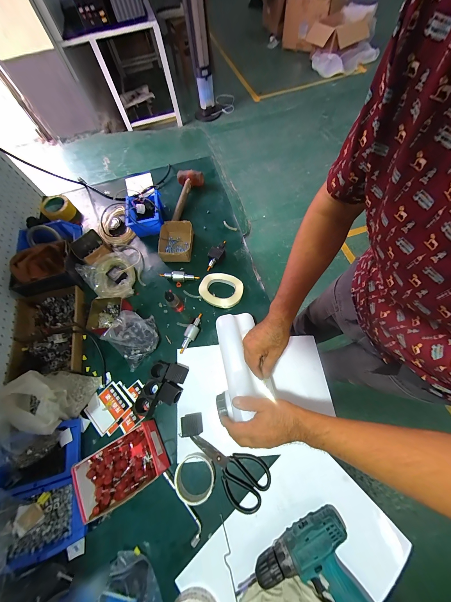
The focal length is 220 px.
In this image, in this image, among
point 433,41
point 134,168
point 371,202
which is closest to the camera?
point 433,41

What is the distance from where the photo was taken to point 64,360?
0.619m

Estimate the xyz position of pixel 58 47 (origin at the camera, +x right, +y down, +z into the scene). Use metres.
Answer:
(-0.962, -1.460, 1.242)

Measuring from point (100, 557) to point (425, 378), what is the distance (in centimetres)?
71.7

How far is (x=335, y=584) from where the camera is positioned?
15.42 inches

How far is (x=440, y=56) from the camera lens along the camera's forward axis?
0.162 meters

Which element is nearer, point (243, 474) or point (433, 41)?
point (433, 41)

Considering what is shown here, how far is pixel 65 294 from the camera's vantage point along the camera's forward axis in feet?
2.272

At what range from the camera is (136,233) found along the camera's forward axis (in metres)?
0.770

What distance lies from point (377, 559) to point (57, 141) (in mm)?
2890

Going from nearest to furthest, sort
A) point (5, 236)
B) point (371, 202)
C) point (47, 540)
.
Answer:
point (371, 202) < point (47, 540) < point (5, 236)

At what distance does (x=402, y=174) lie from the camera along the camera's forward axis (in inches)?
8.46

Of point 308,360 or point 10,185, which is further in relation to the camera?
point 10,185

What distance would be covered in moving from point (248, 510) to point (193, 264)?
0.644 m

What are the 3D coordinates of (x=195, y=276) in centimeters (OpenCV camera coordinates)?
(-9.5, -7.7, 68.8)

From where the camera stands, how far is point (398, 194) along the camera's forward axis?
22.8cm

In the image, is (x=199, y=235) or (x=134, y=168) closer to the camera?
(x=199, y=235)

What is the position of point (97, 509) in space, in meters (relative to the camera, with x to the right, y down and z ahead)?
(-0.269, 0.438, 0.453)

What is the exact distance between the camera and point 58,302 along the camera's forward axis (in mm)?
686

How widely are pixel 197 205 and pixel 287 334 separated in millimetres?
631

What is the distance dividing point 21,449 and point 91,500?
7.96 inches

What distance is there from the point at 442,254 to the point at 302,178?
6.947 ft

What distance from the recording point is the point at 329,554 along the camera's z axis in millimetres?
401
